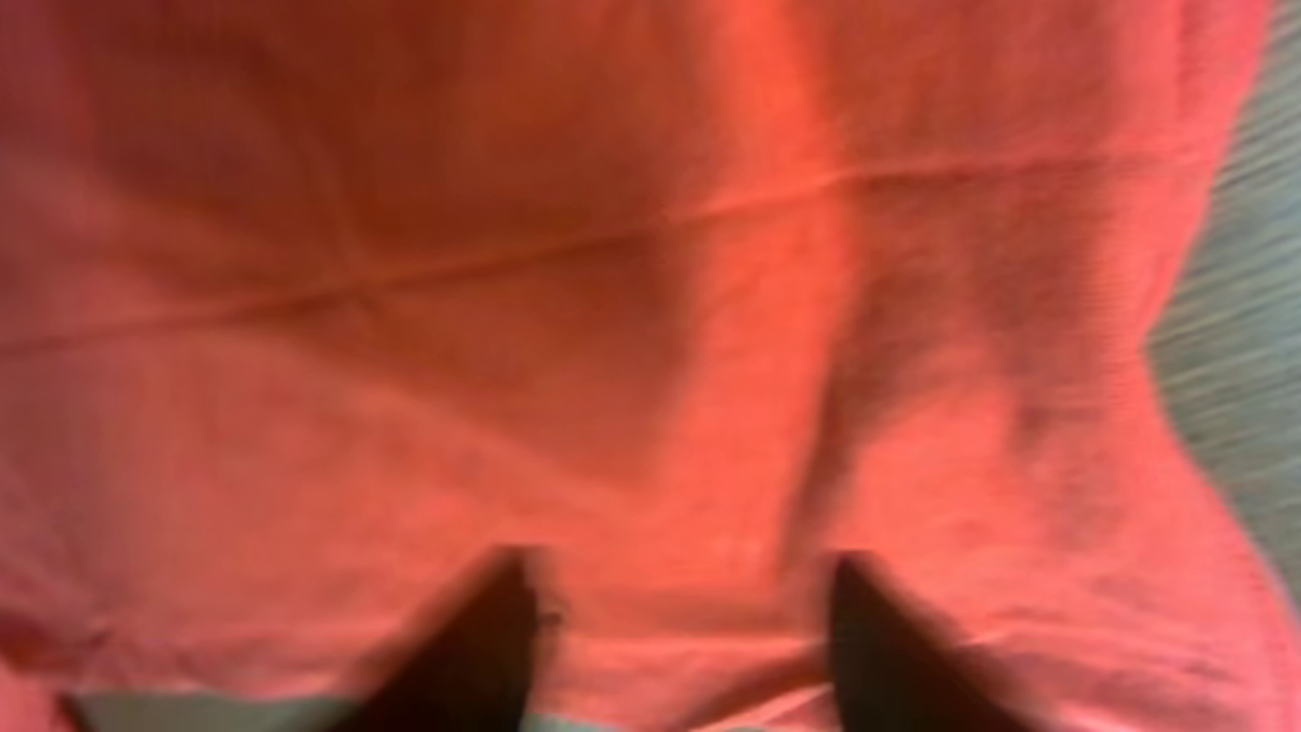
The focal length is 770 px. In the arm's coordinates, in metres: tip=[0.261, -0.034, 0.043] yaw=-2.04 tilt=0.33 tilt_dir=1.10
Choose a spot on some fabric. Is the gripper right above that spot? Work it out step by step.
Fabric: pixel (594, 224)
Going straight down, the gripper lands at: (773, 381)
Offset right in the image ≈ -0.035 m
Offset up in the image ≈ 0.026 m
Image right, in the arm's axes = (cos(yaw), sin(yaw)) = (cos(-2.04), sin(-2.04)) = (-0.452, -0.892)
Image up, in the arm's axes = (-sin(yaw), cos(yaw)) = (0.892, -0.452)
Move = offset right × image right + offset up × image up = -0.035 × (-0.452, -0.892) + 0.026 × (0.892, -0.452) = (0.039, 0.019) m
Target = tip + move = (0.261, -0.034) + (0.039, 0.019) = (0.300, -0.015) m
Distance to move = √(0.039² + 0.019²) = 0.043 m
Lined up (within 0.02 m)? 0.043 ≥ 0.02, so no
